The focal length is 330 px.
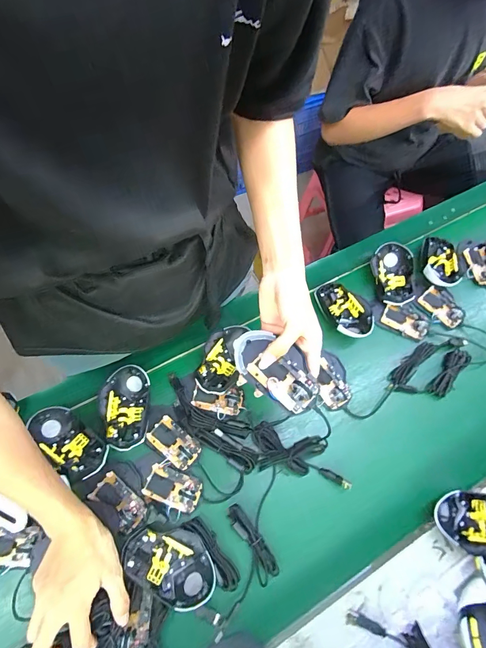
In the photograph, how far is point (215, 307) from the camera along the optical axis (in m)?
0.466

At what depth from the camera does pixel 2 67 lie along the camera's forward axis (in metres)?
0.150

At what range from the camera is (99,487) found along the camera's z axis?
475mm

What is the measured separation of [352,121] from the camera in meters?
0.789

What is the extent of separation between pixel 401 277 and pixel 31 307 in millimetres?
595

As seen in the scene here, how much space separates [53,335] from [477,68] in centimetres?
107.1

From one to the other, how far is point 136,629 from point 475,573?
44.4 centimetres

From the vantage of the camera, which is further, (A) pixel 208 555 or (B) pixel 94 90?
(A) pixel 208 555

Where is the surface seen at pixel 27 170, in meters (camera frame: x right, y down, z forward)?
(-0.123, -0.088, 0.191)

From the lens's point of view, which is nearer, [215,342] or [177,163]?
[177,163]

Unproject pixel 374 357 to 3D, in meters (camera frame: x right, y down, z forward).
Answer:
(0.230, 0.058, 0.584)

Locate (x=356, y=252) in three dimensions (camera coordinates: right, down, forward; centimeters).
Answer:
(22.7, -14.2, 67.0)

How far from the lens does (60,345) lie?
0.429 m

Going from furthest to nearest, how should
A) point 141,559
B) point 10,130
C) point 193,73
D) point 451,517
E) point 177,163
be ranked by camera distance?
point 451,517
point 141,559
point 177,163
point 193,73
point 10,130

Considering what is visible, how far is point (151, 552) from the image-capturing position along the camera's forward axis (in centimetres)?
44.4

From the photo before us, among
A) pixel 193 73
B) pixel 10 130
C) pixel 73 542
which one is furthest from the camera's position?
pixel 73 542

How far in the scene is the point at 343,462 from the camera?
1.855 feet

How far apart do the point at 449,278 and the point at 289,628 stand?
607mm

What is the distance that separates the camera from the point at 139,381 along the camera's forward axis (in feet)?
1.771

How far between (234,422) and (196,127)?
40.1cm

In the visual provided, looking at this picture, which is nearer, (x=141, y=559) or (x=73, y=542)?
(x=73, y=542)

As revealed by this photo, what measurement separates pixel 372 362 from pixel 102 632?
52.8cm

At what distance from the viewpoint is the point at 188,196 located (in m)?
0.313
